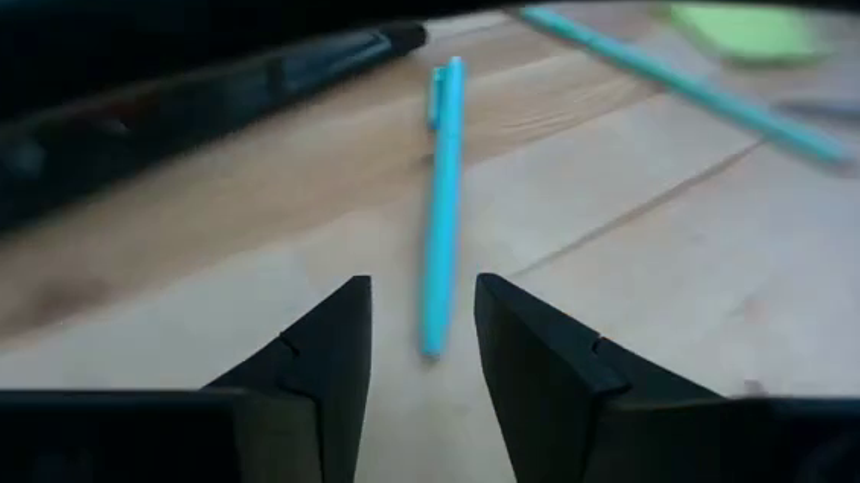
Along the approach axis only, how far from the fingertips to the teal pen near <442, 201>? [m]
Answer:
0.061 meters
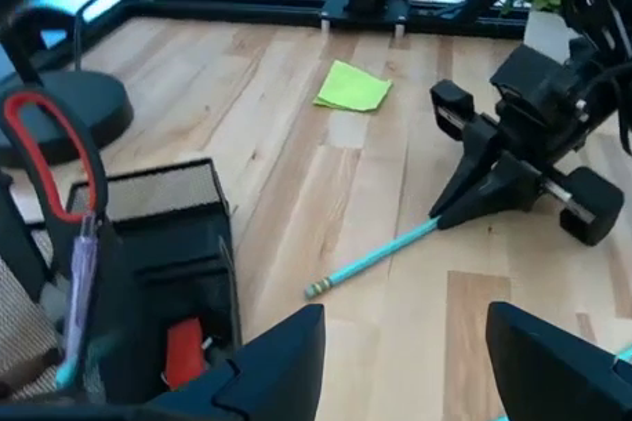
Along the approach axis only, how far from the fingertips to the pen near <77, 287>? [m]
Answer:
0.091 meters
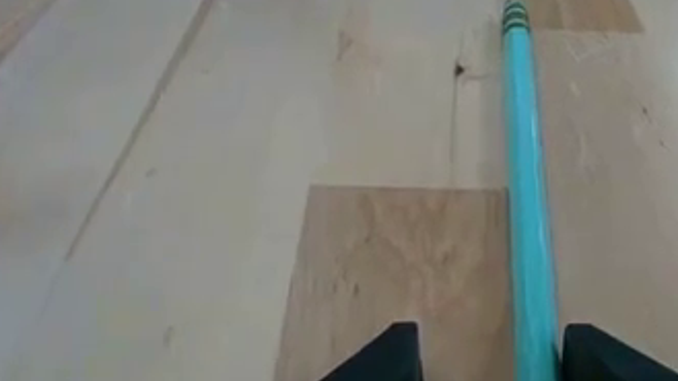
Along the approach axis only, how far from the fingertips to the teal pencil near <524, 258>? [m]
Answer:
0.034 meters
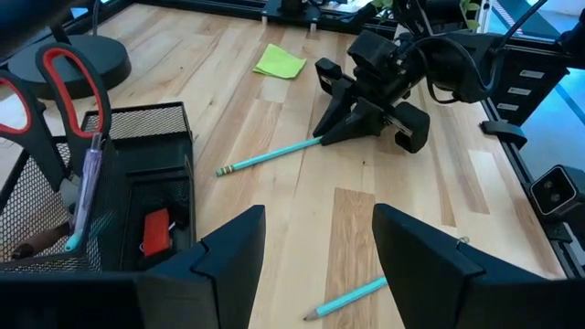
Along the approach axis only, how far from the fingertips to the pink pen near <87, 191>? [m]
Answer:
0.080 meters
